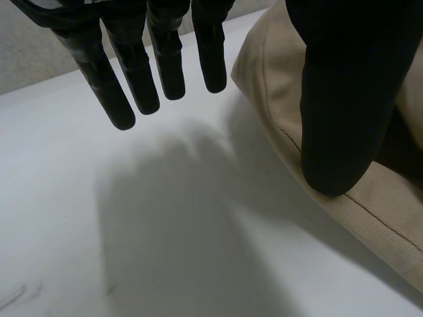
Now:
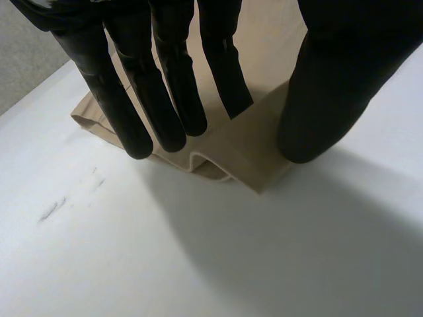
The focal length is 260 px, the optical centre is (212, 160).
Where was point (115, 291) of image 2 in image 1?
out of view
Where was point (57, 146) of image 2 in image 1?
[60, 172]
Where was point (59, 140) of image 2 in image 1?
[65, 162]
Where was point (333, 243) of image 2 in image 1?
out of view
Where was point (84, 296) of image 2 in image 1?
out of view
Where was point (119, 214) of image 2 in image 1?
out of view
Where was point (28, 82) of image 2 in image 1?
[55, 67]
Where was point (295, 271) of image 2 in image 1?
out of view
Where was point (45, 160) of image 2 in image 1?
[38, 186]
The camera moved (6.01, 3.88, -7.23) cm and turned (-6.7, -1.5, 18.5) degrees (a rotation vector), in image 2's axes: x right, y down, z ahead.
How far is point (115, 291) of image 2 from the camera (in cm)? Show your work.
In image 1: out of view, so can't triangulate
Depth ~ 12.9 cm
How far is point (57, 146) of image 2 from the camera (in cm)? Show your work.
In image 1: (60, 172)
Lens distortion: small
Corrected for the turn = (60, 172) rotated by (6.7, 1.5, -18.5) degrees = (77, 188)
Parallax in y = 188 - 146 = 42 px
Pixels from centre = 188 - 160 = 28 px
Depth = (focal length * move down - pixels from centre * move ahead) / parallax = (260 * 3.88 - 28 * (-7.23)) / 42 = (1008.8 - (-202.44)) / 42 = 1211.24 / 42 = 28.8 cm
